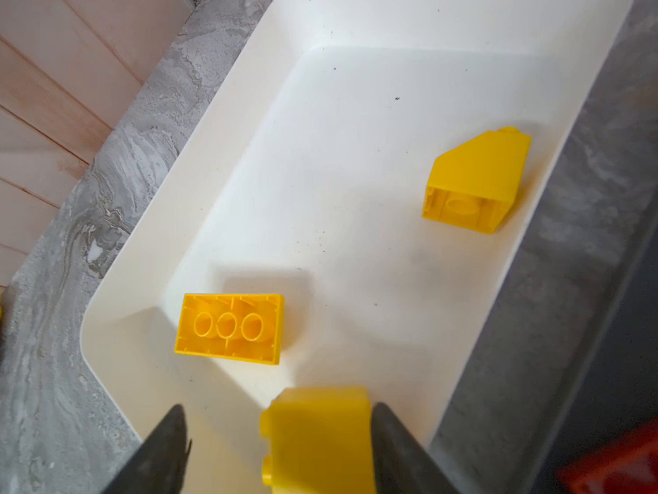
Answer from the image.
depth order the surface at (512, 65) vs the surface at (223, 461) - farther = the surface at (512, 65)
the surface at (567, 192) depth estimate = 0.153 m
the surface at (529, 235) vs the surface at (357, 493) farther = the surface at (529, 235)
camera range to the surface at (230, 443) = 0.150 m
